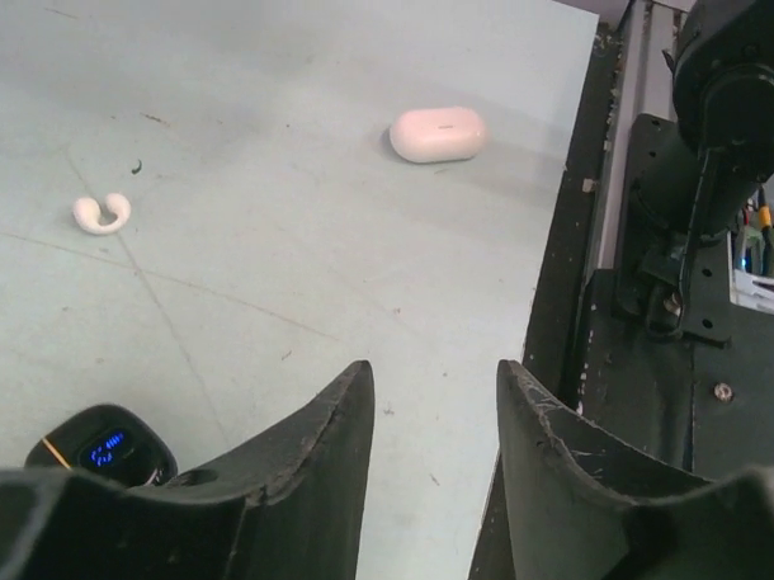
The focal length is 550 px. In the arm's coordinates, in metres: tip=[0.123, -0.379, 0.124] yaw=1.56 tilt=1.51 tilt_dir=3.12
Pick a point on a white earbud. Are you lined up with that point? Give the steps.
White earbud: at (84, 210)
Going straight down, the gripper lands at: (393, 497)
Offset right in the picture: about -0.174 m
Offset up in the picture: about 0.139 m
Picture right, in the arm's axes = (cos(yaw), sin(yaw)) = (cos(1.56), sin(1.56)) = (0.011, 1.000)
Picture up, in the arm's axes = (-sin(yaw), cos(yaw)) = (-1.000, 0.011)
Move = offset right * picture right + offset up * picture up = -0.174 * (0.011, 1.000) + 0.139 * (-1.000, 0.011) = (-0.141, -0.172) m
Goal = tip + move = (0.123, -0.379) + (-0.141, -0.172) = (-0.018, -0.551) m
Length of the move = sqrt((-0.141)^2 + (-0.172)^2) = 0.222 m
Lined up (within 0.02 m)? 0.222 >= 0.02, so no
